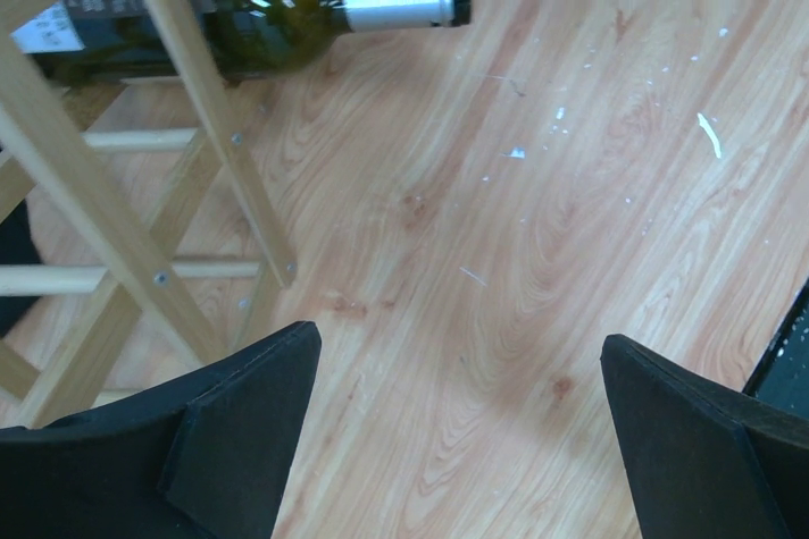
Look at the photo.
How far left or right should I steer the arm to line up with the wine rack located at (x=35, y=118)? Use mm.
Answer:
Left: 135 millimetres.
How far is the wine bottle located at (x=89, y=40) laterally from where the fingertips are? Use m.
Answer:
Left: 0.204 metres.
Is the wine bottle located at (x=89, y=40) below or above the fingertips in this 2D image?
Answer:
Above.
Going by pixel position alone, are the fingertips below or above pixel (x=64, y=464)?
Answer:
Above.
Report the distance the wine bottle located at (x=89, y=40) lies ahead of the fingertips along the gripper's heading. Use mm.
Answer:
182 millimetres.
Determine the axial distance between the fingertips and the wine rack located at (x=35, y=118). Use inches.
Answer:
2.1 inches.
